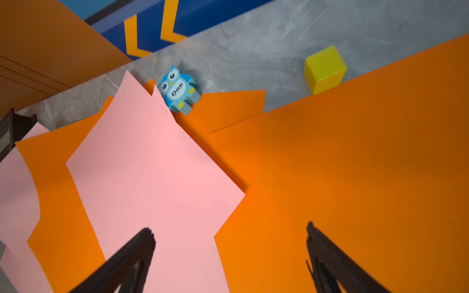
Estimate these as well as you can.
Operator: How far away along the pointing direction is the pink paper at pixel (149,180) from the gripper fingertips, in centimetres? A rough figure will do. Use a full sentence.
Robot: Looking down the gripper's axis, the fingertips are behind the pink paper at pixel (149,180) by 14 centimetres.
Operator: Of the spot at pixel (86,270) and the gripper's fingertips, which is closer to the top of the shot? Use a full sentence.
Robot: The gripper's fingertips are nearer the top of the shot than the spot at pixel (86,270).
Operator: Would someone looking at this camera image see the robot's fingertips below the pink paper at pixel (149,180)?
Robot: Yes.
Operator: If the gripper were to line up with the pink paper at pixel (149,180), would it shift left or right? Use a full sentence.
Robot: For alignment with the pink paper at pixel (149,180), the direction of travel is left.
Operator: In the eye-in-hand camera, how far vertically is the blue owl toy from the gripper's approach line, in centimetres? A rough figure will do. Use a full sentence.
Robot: In the end effector frame, the vertical misalignment between the approach axis and the blue owl toy is 5 centimetres up.
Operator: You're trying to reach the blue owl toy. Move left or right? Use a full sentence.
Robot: Measured against the claw, the blue owl toy lies left.
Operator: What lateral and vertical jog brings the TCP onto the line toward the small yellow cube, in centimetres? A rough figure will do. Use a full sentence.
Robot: To face the small yellow cube head-on, the hand should translate 10 centimetres to the right and 8 centimetres up.
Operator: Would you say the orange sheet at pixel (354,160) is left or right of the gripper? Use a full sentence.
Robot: To line up with the orange sheet at pixel (354,160), the gripper must shift right.
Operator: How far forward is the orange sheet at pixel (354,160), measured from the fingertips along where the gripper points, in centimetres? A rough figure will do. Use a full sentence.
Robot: Measured along the approach axis, the fingertips are short of the orange sheet at pixel (354,160) by 8 centimetres.
